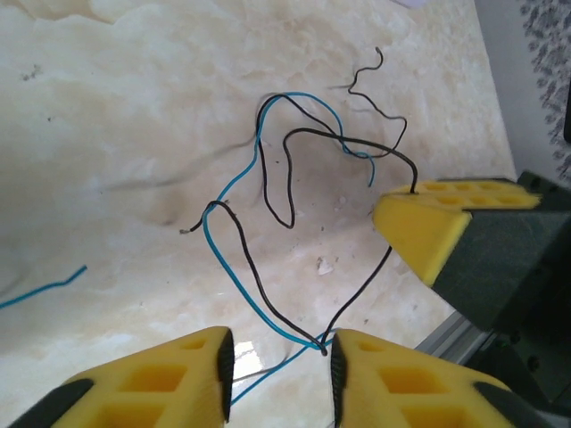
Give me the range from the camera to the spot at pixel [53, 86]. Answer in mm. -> 159 mm
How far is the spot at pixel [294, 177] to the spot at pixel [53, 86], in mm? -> 147 mm
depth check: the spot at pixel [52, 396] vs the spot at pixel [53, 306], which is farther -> the spot at pixel [53, 306]
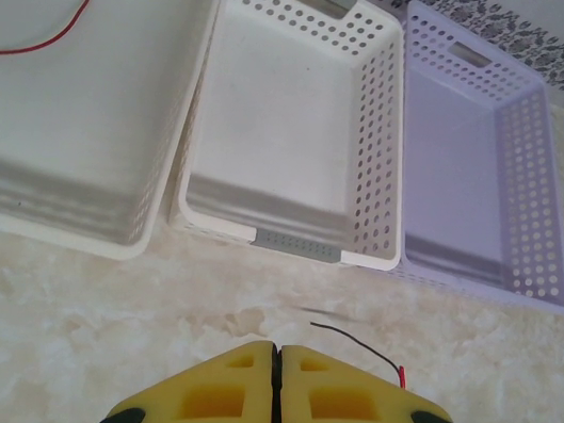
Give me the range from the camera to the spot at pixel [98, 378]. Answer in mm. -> 324 mm
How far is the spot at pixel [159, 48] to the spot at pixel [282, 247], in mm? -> 245 mm
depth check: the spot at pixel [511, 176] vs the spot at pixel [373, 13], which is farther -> the spot at pixel [511, 176]
